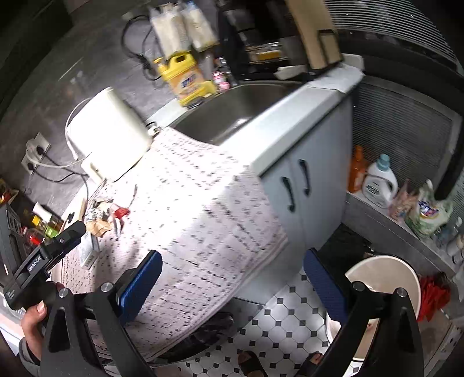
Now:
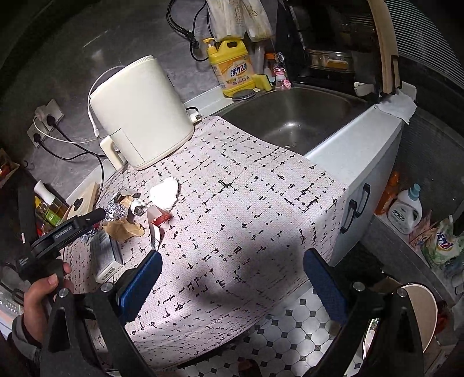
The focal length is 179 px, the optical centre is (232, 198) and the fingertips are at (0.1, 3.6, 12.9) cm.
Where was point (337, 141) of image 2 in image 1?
[255, 125]
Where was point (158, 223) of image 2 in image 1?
[119, 216]
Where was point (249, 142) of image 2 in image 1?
[186, 144]
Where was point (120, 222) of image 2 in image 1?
[97, 221]
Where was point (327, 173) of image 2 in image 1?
[233, 156]
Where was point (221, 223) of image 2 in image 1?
[156, 209]
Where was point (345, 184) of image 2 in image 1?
[249, 162]
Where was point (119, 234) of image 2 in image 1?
[97, 231]
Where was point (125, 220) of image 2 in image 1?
[100, 219]
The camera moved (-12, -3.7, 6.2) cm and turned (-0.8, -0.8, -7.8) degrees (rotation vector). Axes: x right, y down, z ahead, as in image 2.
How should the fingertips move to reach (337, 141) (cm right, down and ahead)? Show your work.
Same point in image 1: (255, 125)
Lens distortion: too large to triangulate
Estimated depth ≈ 26.5 cm
Right of the camera ≈ 18.7 cm
Down from the camera ≈ -10.1 cm
From the fingertips = (right, down, depth) - fingertips = (18.7, -10.1, 26.5) - (0.1, 3.6, 12.9) = (18.6, -13.7, 13.6) cm
Between the fingers? no
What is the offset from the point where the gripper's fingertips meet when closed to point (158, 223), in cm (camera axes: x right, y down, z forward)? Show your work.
Same point in image 1: (119, 216)
Lens distortion: too large to triangulate
Estimated depth ≈ 26.5 cm
Right of the camera ≈ -11.7 cm
Down from the camera ≈ 3.9 cm
From the fingertips = (right, down, depth) - fingertips = (-11.7, 3.9, 26.5) - (0.1, 3.6, 12.9) = (-11.8, 0.3, 13.6) cm
Between the fingers? no
